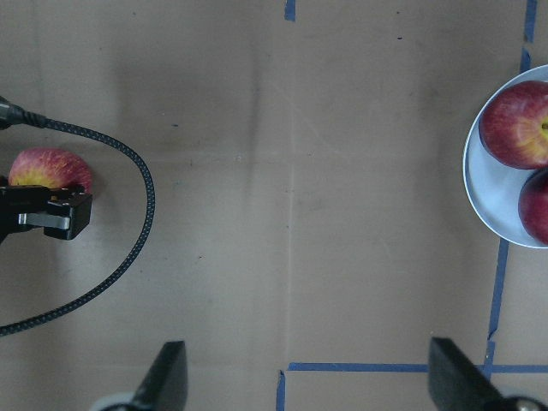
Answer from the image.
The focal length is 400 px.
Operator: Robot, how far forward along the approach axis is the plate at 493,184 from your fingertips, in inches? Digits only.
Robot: 10.1
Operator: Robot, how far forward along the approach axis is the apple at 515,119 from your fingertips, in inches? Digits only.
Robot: 7.4
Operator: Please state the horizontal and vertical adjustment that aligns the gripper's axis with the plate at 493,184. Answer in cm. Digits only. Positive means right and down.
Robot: [+21.3, -5.7]
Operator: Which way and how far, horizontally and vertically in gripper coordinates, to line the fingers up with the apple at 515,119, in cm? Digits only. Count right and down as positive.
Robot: [+19.2, -11.5]
